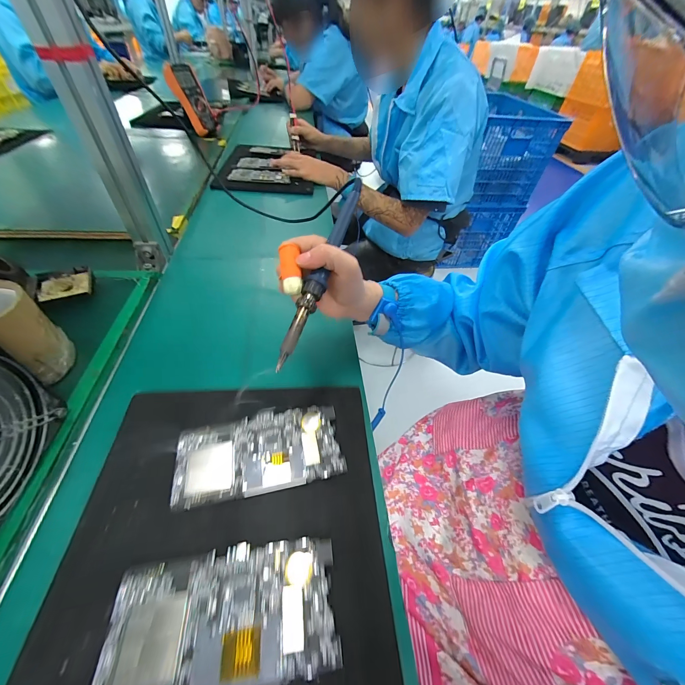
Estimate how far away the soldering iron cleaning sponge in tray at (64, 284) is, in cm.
41.0
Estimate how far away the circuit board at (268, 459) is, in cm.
28.6
